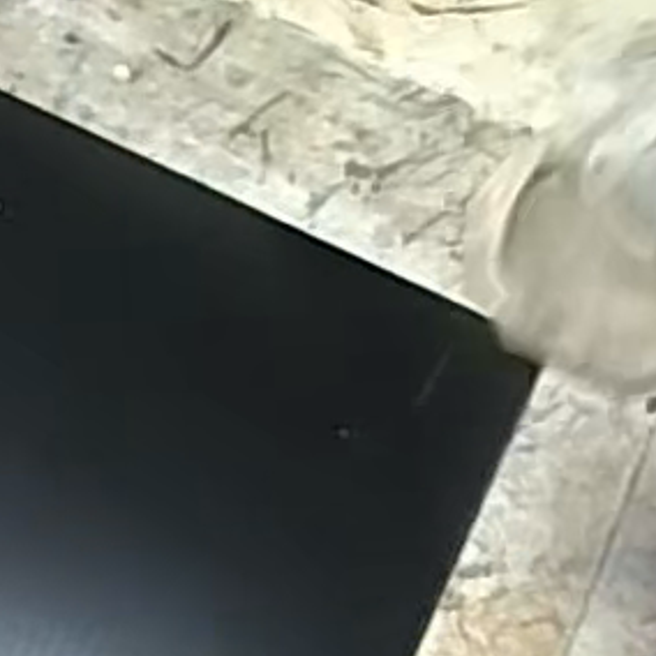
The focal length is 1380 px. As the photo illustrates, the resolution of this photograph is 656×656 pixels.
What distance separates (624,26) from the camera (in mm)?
448

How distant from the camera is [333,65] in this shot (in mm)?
452

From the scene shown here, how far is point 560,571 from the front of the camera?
40.1 cm

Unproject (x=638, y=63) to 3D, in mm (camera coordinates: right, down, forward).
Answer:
(94, -81, 428)

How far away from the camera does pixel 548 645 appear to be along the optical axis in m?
0.393

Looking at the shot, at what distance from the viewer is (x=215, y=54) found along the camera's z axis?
17.69 inches

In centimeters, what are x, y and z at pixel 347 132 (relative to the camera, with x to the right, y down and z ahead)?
(0.6, -6.3, 44.4)

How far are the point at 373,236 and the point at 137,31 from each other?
10.5 centimetres

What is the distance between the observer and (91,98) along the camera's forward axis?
439 millimetres

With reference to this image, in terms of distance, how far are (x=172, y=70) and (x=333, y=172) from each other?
63 mm

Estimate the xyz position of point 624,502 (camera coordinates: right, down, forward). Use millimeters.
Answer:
(87, 51, 418)

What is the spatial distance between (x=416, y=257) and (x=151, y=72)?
106 mm

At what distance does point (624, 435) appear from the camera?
41.6 cm

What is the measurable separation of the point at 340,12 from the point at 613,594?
0.211 m

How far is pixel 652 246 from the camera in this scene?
0.385m

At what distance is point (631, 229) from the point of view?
0.390 m

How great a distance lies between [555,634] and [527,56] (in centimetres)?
19.7

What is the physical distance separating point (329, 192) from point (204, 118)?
47 millimetres
